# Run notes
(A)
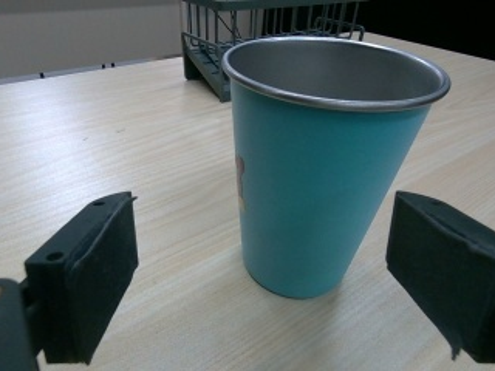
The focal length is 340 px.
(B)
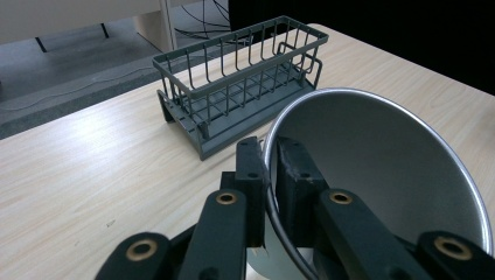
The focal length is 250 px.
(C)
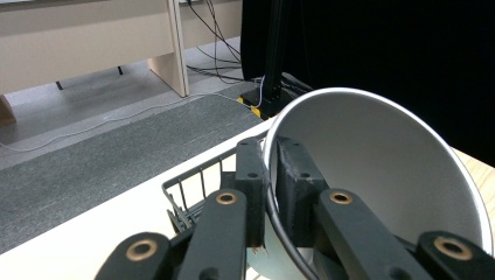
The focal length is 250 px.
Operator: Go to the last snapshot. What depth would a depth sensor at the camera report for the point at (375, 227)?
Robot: ~5.7 cm
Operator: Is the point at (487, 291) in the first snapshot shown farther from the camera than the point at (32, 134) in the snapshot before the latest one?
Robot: nope
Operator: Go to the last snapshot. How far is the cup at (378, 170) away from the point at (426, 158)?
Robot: ~3.3 cm
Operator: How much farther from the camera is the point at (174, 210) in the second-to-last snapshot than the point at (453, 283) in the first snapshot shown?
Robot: 20.0 cm
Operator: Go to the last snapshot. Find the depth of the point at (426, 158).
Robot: ~14.0 cm
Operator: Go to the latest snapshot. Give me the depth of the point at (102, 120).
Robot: ~153.0 cm
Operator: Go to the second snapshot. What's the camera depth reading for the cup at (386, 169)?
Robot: ~16.6 cm
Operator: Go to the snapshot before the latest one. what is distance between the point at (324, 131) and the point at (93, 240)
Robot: ~24.1 cm
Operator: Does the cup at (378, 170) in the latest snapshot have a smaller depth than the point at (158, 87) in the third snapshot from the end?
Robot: yep
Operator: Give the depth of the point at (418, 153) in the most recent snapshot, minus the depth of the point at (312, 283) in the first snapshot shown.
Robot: -2.2 cm
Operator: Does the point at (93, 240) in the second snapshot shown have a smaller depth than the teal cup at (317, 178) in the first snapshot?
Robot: nope
